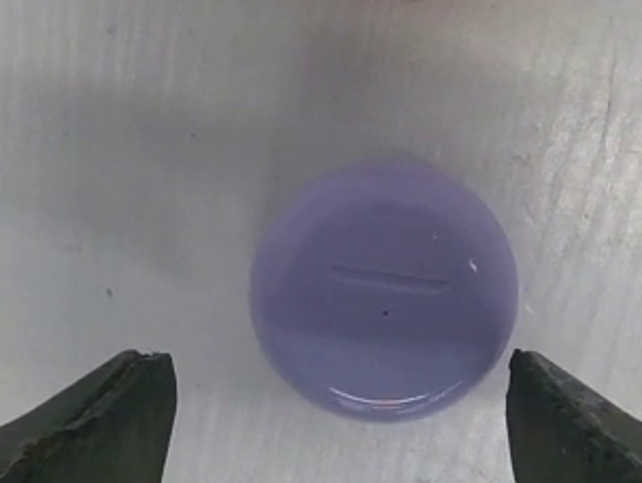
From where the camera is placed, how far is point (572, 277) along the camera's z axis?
164 mm

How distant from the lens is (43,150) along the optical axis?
16.5cm

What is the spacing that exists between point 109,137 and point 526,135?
80 millimetres

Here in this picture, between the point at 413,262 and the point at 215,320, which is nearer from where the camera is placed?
the point at 413,262

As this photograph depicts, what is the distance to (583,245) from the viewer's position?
0.535 feet

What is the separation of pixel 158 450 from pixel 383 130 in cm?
7.2

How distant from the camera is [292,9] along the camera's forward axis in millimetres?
157

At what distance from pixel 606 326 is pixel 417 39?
0.068m

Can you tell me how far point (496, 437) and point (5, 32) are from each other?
12.7 cm

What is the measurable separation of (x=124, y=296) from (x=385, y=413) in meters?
0.059

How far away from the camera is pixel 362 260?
14.7cm

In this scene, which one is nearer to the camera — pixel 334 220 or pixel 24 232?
pixel 334 220

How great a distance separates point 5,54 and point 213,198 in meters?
0.048

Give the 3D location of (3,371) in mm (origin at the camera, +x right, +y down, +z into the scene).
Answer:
(-67, 28, 176)

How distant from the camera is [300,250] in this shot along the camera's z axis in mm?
148

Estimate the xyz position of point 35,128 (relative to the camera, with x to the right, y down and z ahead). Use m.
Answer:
(-0.056, -0.022, 0.164)

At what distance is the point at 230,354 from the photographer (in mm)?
172

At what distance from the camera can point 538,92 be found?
0.157 m

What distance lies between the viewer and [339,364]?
0.495ft

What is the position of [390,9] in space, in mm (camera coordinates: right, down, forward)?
(13, -43, 156)

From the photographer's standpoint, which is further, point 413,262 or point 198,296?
point 198,296
